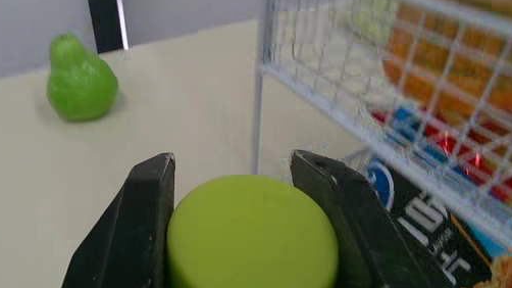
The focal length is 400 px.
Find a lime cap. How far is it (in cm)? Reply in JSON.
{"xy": [252, 258], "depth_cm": 6.6}
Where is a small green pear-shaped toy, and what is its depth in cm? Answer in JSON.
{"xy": [81, 80], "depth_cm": 39.6}
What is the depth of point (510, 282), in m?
0.15
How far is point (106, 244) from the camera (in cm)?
6.4
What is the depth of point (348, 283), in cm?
6.4
